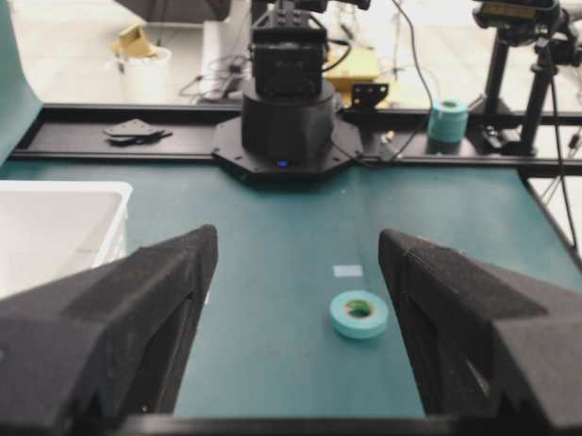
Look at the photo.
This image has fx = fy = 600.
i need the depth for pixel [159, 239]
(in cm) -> 64.9 centimetres.
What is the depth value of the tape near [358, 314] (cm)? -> I'd estimate 54.8 centimetres.
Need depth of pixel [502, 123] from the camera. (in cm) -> Looks like 90.3 centimetres.
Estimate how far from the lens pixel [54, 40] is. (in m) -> Looks like 3.331 metres.
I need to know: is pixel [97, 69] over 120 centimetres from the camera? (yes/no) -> yes
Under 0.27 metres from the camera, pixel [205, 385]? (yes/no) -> no
